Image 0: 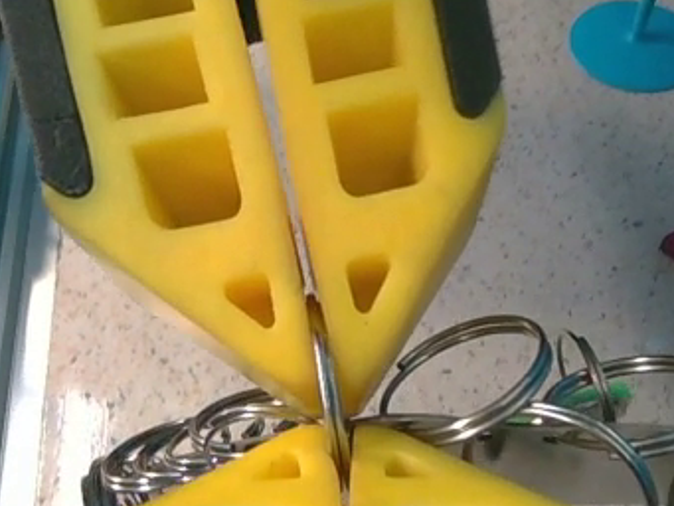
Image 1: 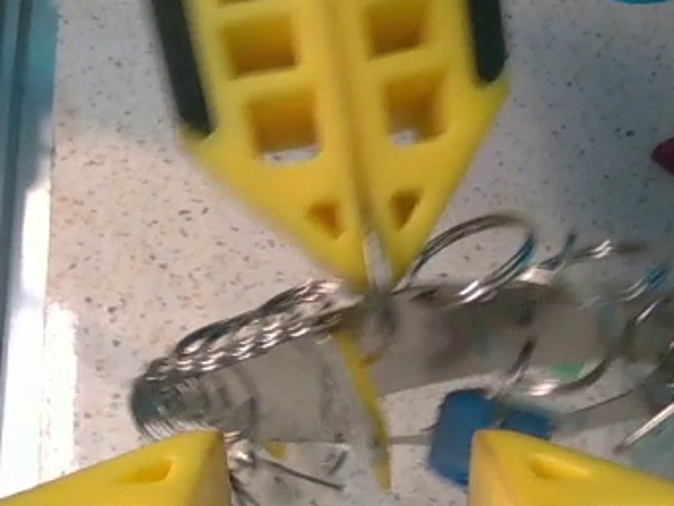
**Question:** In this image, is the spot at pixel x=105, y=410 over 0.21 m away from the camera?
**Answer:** yes

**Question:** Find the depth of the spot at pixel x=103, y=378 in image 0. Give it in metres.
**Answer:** The spot at pixel x=103, y=378 in image 0 sits about 0.366 m away.

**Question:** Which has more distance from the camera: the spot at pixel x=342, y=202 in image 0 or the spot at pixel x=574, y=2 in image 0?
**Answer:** I'd go with the spot at pixel x=574, y=2 in image 0.

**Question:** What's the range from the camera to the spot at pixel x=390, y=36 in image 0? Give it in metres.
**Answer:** Estimated at 0.089 m.

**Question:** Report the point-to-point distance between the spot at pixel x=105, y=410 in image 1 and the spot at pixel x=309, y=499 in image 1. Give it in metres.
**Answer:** Around 0.096 m, point to point.

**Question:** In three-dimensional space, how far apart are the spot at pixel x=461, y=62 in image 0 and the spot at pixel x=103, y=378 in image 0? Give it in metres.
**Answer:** About 0.316 m apart.

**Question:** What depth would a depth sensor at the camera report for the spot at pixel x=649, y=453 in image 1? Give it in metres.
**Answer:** 0.324 m or so.

